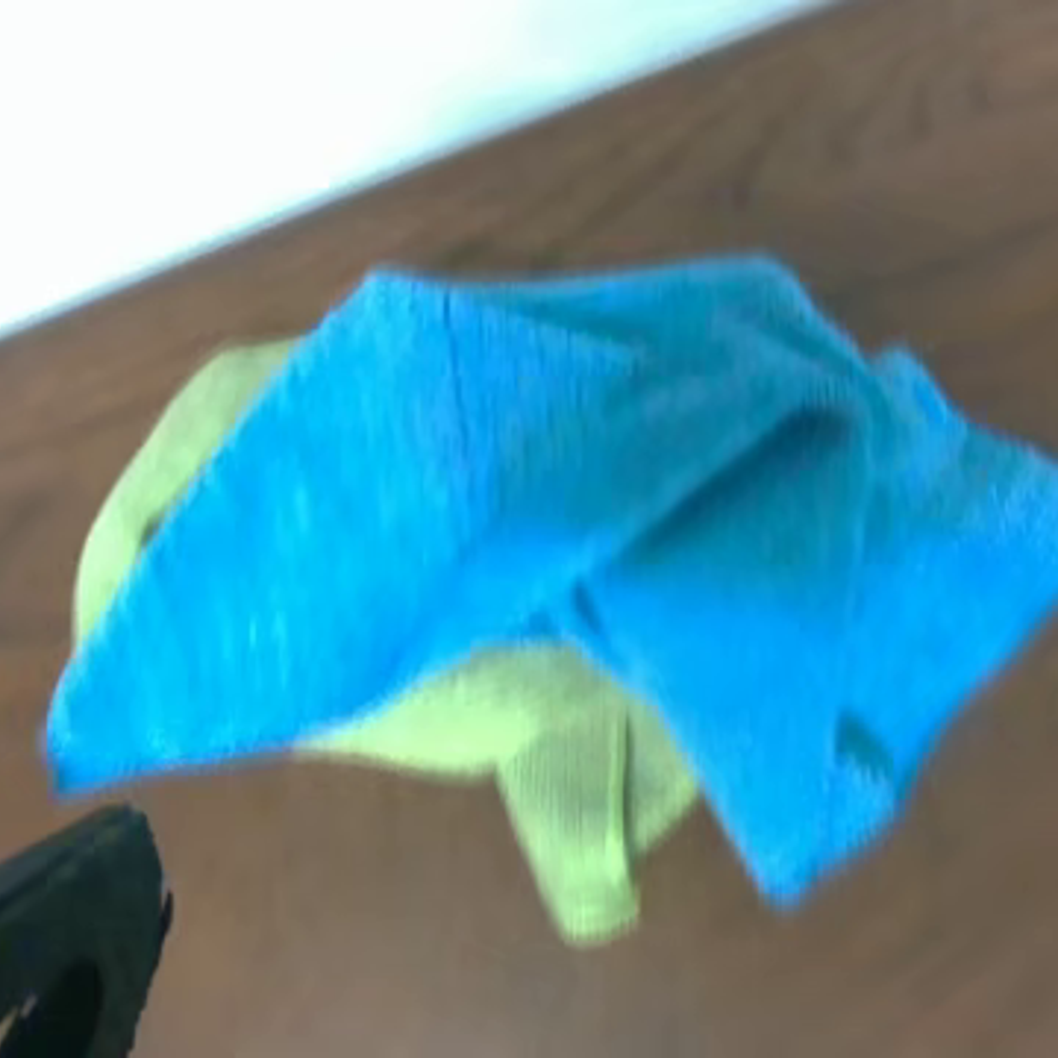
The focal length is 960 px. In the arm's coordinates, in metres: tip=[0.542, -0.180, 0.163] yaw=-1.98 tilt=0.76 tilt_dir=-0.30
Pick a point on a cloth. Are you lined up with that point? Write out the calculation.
Cloth: at (524, 718)
Where the gripper would land if lowered vertically: (665, 862)
Offset right in the image ≈ -0.033 m
Offset up in the image ≈ 0.034 m
Image right, in the arm's axes = (cos(yaw), sin(yaw)) = (cos(-1.98), sin(-1.98)) = (-0.398, -0.917)
Image up, in the arm's axes = (-sin(yaw), cos(yaw)) = (0.917, -0.398)
Move = offset right × image right + offset up × image up = -0.033 × (-0.398, -0.917) + 0.034 × (0.917, -0.398) = (0.044, 0.017) m
Target = tip + move = (0.542, -0.180) + (0.044, 0.017) = (0.586, -0.163) m
Distance to move = √(0.044² + 0.017²) = 0.047 m
Lined up (within 0.02 m)? 0.047 ≥ 0.02, so no
